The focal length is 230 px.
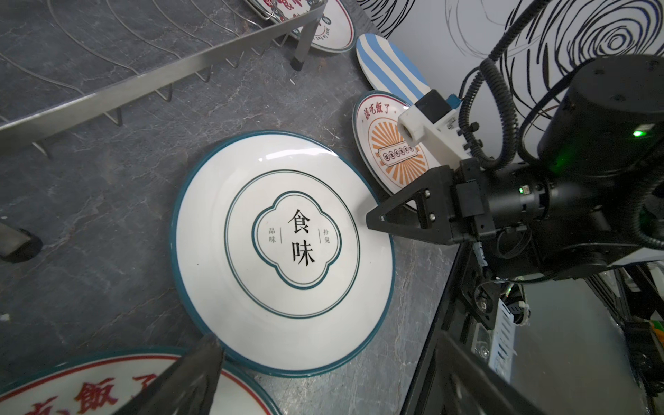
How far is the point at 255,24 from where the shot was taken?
311 mm

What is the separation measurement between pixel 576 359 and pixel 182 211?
2.016ft

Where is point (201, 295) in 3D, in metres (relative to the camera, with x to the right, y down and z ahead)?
(-0.088, 0.055, 0.159)

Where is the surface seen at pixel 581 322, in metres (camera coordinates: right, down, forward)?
(0.493, 0.205, 0.454)

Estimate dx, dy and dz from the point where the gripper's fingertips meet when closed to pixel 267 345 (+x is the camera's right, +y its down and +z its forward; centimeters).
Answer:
(-4.5, 4.1, 7.5)

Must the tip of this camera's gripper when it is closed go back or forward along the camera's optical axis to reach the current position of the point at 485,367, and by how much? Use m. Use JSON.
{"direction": "back", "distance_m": 0.022}

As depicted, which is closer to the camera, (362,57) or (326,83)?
(326,83)

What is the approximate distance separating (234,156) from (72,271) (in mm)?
126

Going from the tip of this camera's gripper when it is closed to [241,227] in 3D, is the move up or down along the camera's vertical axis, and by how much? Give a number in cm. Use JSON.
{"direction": "up", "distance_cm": 3.7}

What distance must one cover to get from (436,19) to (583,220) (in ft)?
1.529

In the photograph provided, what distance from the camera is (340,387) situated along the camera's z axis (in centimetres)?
19.0

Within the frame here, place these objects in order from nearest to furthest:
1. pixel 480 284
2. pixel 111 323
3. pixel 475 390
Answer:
1. pixel 475 390
2. pixel 111 323
3. pixel 480 284

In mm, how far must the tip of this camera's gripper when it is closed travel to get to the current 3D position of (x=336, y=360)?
111

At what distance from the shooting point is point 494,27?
452 millimetres

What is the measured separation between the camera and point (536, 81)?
45.4cm

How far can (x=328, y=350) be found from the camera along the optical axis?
18.7 centimetres

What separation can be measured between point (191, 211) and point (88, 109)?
8.1 centimetres

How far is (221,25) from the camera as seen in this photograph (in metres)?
0.279

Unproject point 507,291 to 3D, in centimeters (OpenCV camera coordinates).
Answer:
(27.9, 12.0, 36.5)

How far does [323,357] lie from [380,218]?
0.411 feet

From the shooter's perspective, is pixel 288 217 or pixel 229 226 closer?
pixel 229 226

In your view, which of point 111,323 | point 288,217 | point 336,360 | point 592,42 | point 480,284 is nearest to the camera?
point 111,323

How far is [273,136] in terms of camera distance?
232mm

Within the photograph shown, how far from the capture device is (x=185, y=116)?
0.212m

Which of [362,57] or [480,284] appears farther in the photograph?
[362,57]

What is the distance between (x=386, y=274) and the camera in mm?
245

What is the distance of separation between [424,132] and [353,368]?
22.2 cm
